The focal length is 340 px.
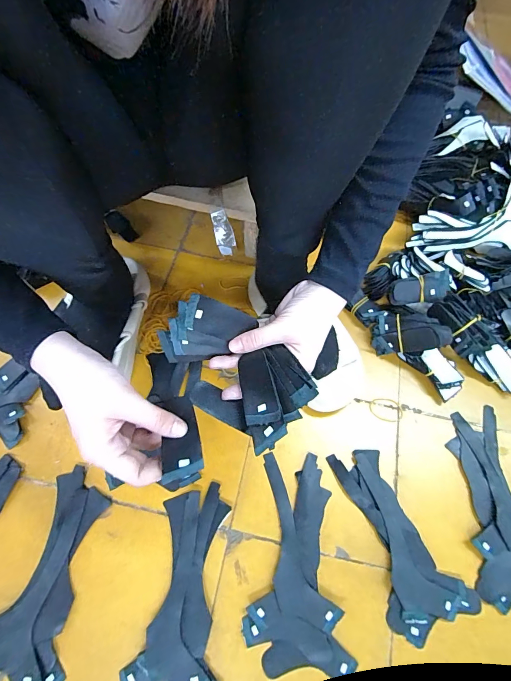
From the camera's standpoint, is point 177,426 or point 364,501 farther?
point 364,501

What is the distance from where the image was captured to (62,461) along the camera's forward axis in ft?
1.466

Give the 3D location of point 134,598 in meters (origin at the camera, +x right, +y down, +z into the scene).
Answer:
(-0.136, 0.290, 0.384)

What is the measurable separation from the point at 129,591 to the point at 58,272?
35.9 cm

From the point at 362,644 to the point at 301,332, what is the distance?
350 millimetres

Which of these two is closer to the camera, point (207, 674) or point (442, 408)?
point (207, 674)

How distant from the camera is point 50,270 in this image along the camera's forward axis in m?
0.333

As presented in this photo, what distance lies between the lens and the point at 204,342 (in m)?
0.319

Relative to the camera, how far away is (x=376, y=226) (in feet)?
1.046

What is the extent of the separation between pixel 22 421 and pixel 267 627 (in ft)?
1.311

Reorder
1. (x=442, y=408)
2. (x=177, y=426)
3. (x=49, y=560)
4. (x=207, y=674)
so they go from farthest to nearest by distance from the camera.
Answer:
(x=442, y=408) > (x=49, y=560) > (x=207, y=674) > (x=177, y=426)

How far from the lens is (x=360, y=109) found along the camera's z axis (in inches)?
10.85

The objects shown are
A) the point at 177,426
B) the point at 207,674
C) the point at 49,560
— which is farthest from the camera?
the point at 49,560

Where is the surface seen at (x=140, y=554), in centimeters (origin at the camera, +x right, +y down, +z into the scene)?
(-13.6, 25.3, 40.3)

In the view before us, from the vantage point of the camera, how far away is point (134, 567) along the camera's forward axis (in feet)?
1.303

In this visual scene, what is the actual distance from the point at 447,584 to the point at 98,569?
0.404 meters

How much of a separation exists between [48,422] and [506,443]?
628 millimetres

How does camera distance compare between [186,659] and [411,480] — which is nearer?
[186,659]

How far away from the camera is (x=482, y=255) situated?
1.838 feet

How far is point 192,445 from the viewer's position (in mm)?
281

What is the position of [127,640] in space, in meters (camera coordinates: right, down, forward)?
(-0.139, 0.324, 0.369)

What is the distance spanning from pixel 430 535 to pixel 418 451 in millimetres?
101

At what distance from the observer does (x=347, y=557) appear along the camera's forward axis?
0.409 metres
